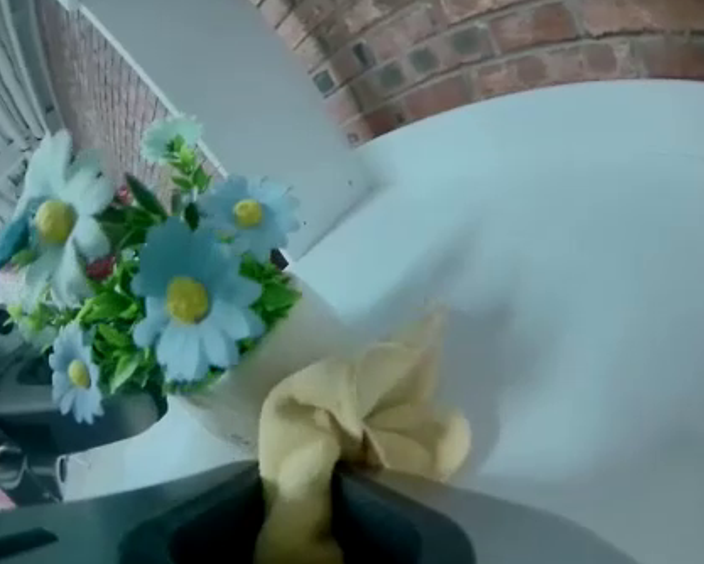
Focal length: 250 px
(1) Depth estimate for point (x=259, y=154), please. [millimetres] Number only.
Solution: 332
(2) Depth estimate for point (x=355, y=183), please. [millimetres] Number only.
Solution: 467
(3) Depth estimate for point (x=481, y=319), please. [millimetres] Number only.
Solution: 165
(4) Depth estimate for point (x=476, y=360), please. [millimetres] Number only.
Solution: 144
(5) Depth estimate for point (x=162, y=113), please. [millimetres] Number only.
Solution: 736
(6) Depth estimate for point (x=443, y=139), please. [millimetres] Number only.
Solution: 365
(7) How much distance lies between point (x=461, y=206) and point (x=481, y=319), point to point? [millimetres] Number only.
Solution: 171
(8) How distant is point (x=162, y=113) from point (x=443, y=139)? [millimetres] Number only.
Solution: 988
